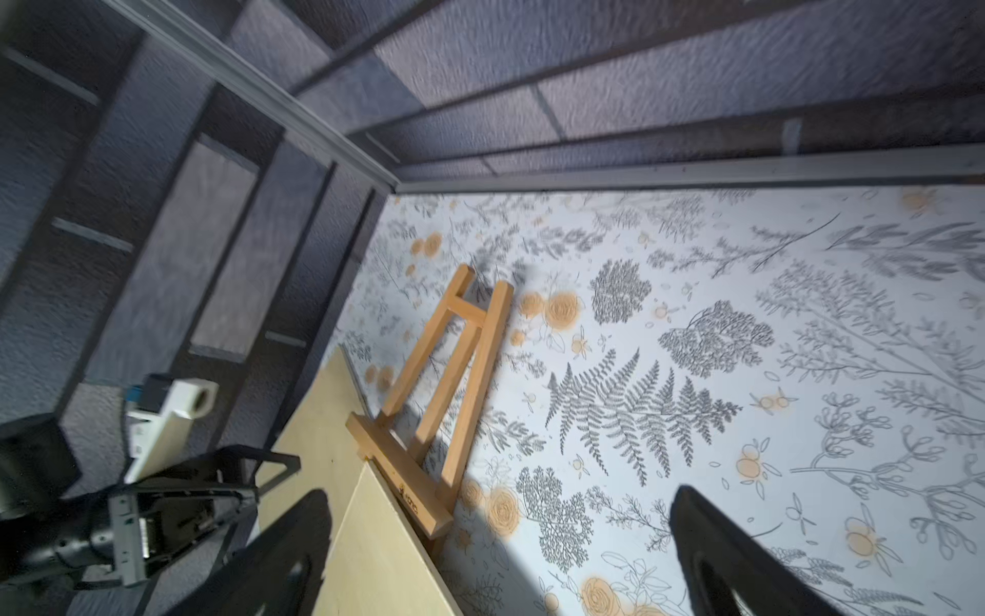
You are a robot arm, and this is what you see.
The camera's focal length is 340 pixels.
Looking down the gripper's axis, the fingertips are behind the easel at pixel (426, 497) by 17.2 cm.
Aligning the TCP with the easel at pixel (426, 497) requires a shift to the left.
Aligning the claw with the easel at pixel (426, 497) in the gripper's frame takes 7.5 cm to the left and 22.7 cm down.
